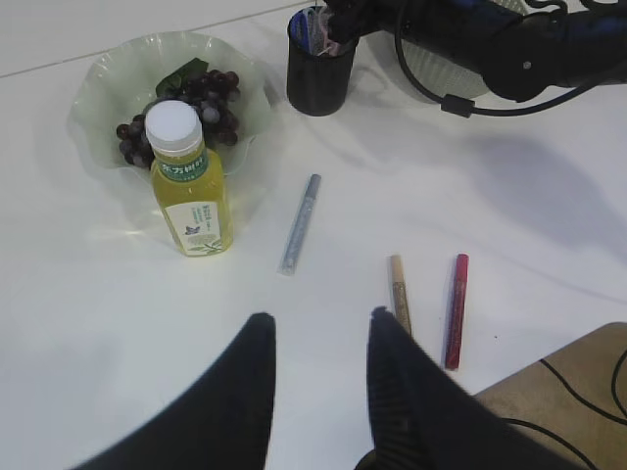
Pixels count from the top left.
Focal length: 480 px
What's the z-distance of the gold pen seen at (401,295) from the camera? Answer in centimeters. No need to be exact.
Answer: Roughly 52 centimeters from the viewpoint.
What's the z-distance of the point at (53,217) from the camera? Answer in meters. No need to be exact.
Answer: Somewhere near 0.53 meters.
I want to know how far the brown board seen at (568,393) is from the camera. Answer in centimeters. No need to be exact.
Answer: About 54 centimeters from the camera.
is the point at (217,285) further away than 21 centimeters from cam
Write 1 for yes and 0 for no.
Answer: 1
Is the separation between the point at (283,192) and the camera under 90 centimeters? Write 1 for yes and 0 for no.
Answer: 1
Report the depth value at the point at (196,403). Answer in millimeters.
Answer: The depth is 78 millimeters.
